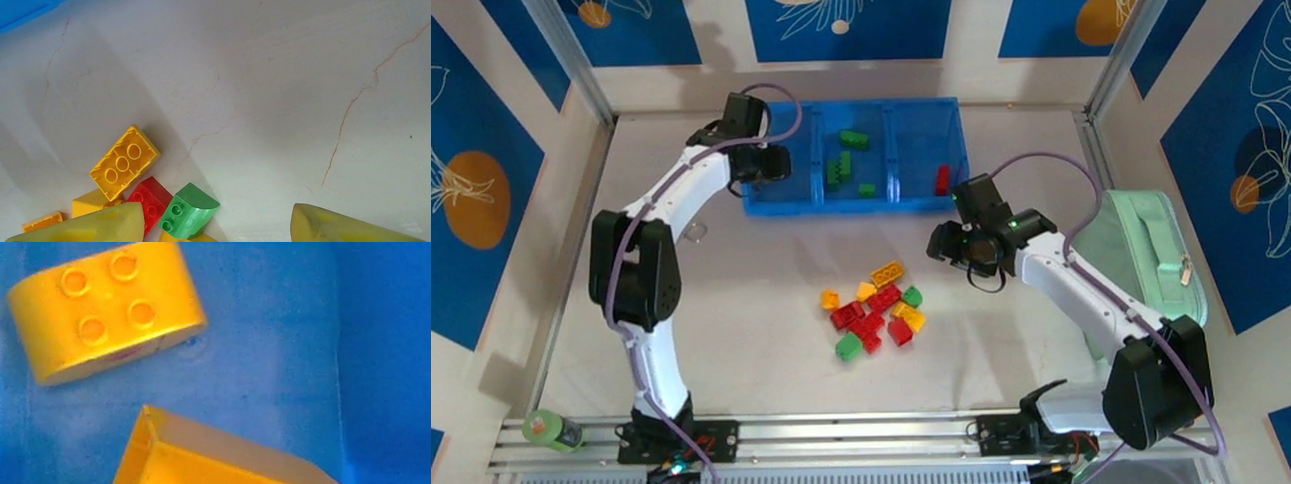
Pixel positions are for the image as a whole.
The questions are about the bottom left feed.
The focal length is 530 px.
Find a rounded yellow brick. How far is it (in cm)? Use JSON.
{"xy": [106, 311], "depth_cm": 16.6}
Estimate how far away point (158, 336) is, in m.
0.172
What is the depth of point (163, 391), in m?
0.206
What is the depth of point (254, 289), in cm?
21.7
